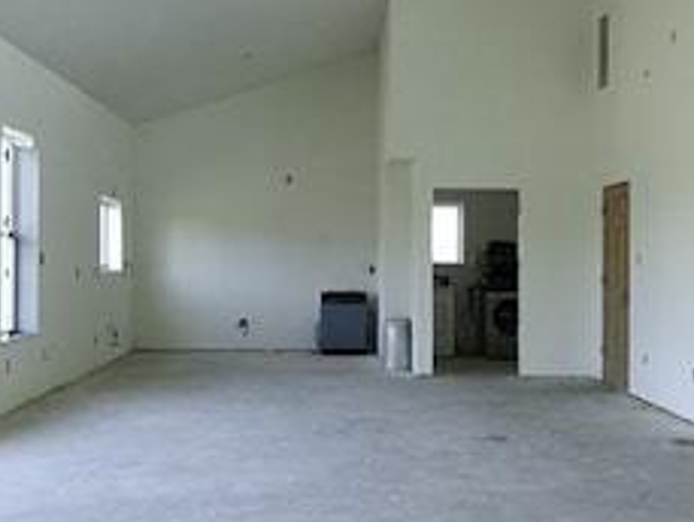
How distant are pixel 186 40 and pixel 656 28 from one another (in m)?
4.51

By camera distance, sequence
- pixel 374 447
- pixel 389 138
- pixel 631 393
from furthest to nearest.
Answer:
pixel 389 138
pixel 631 393
pixel 374 447

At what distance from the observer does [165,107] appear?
12973 millimetres

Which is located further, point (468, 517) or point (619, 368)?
point (619, 368)

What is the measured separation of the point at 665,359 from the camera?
832 centimetres

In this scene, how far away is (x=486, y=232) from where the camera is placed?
518 inches

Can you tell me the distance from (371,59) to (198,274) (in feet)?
12.7

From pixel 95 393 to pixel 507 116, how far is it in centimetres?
509

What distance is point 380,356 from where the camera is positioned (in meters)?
12.4

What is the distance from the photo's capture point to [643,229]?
8.81 metres

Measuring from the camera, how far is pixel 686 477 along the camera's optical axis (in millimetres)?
5795

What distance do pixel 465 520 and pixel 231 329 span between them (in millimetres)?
9108

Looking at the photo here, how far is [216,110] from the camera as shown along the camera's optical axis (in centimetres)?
1367

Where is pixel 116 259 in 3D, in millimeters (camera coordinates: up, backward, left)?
(22, -12809, 2959)

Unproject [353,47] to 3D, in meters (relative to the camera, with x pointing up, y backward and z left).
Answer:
(2.85, -13.21, -0.09)

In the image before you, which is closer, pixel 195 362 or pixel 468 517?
pixel 468 517

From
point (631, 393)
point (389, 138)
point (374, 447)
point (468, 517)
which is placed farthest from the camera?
point (389, 138)

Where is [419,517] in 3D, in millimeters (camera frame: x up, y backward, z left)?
(-1270, -4927, -363)

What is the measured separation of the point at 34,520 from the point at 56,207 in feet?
16.8

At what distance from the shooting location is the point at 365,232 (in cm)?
1375

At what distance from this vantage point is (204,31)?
32.3 ft

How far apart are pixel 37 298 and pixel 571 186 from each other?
5.52 meters

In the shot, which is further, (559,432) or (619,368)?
(619,368)
